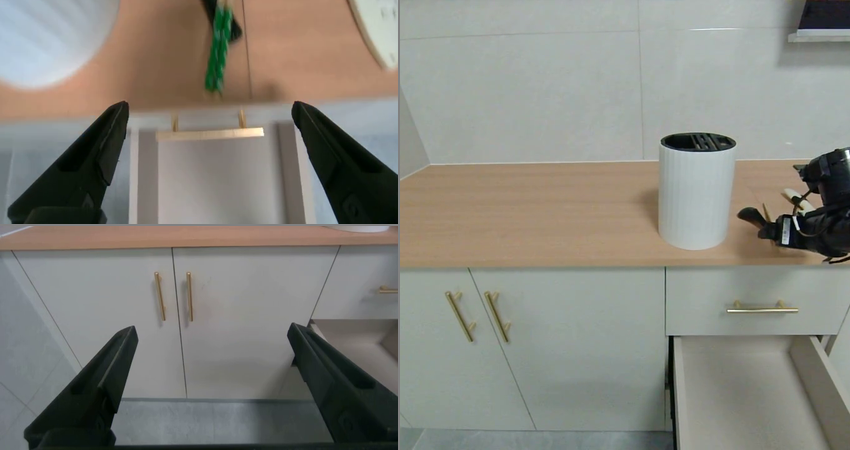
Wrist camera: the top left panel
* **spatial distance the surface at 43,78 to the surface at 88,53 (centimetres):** 4.5
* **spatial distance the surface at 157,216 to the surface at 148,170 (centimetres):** 13.9
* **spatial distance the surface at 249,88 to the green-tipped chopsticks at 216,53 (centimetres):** 3.9
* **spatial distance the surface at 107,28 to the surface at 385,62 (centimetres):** 23.2
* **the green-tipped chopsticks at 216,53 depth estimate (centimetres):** 17.8
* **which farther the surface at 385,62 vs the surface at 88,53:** surface at 88,53
